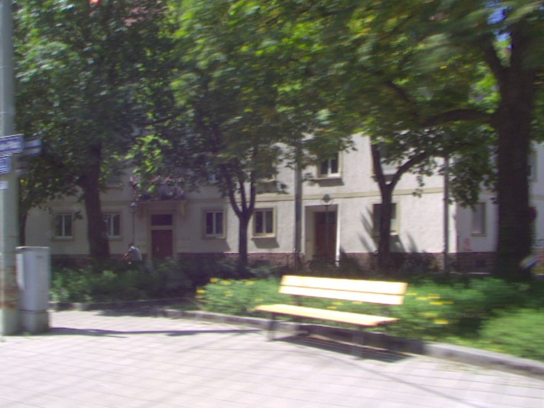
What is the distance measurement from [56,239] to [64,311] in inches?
903

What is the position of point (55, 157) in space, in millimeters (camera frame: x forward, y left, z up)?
(17548, 7108, 1457)

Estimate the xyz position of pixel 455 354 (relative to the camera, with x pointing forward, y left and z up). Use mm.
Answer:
(6086, -2032, -1609)

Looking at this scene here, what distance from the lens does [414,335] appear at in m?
6.85

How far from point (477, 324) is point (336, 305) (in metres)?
1.90

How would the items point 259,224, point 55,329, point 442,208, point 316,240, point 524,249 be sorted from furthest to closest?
point 259,224
point 316,240
point 442,208
point 524,249
point 55,329

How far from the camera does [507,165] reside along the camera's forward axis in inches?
431

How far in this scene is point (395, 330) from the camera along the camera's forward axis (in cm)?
690

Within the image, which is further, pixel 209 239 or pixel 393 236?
pixel 209 239

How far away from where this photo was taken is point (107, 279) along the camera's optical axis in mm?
11724

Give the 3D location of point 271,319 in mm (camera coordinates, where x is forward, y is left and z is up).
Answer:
(8488, 11, -1752)

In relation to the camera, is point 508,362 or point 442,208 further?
point 442,208

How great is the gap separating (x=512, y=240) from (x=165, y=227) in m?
23.9

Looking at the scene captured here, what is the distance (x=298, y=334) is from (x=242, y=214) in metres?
19.6

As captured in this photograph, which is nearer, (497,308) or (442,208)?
(497,308)

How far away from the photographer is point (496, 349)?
617 centimetres

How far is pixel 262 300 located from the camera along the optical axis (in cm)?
881

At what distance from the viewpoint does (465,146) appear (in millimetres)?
22128

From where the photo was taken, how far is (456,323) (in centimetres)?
677

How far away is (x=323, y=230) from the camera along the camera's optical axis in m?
30.5

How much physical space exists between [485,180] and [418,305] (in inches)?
711

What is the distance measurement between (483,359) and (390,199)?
61.7 feet

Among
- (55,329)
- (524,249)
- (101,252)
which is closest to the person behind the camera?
(55,329)
